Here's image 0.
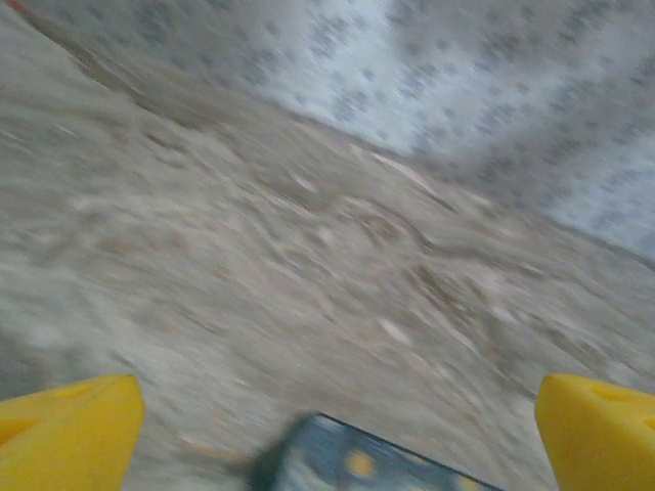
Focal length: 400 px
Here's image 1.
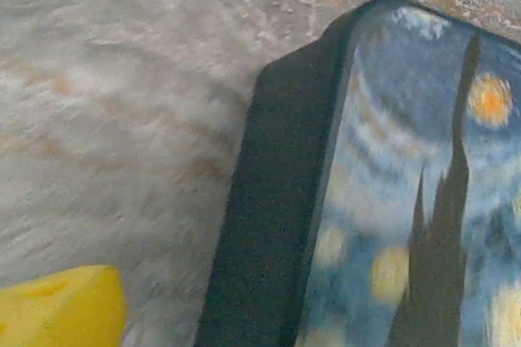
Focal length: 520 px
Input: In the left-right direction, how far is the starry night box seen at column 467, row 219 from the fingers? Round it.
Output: Probably 3 cm to the right.
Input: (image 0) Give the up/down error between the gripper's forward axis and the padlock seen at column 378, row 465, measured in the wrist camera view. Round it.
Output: You need 12 cm down.
